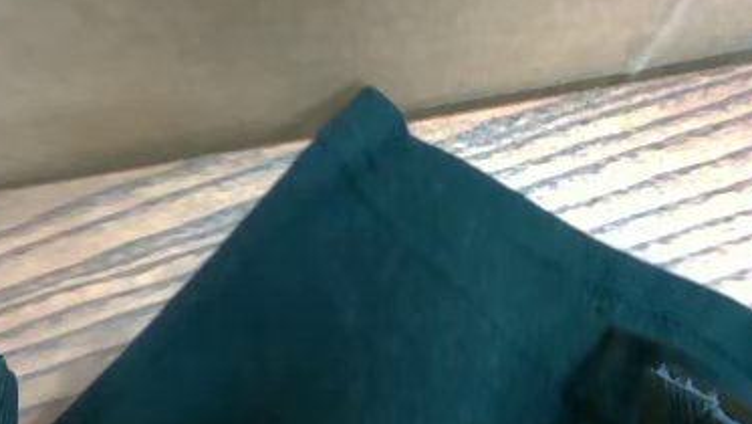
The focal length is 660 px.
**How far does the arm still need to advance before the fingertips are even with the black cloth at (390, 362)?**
47 mm

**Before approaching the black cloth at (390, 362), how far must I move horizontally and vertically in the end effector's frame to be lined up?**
15 mm right, 38 mm down

